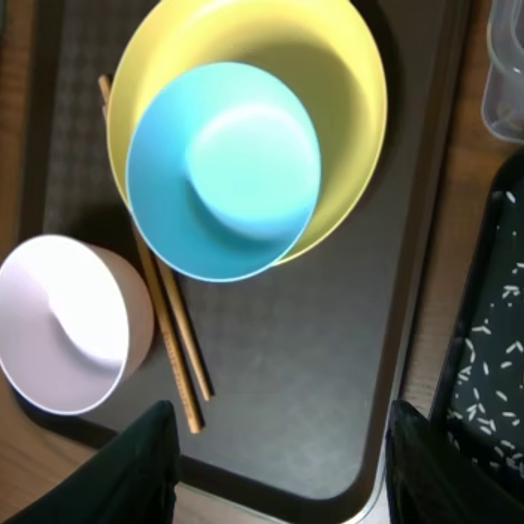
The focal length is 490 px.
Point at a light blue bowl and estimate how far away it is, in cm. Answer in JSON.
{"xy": [226, 148], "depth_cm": 31.2}
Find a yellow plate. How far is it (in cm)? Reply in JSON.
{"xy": [302, 38], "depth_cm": 29.4}
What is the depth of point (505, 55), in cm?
16.8
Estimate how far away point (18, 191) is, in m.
0.378
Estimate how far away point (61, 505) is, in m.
0.062
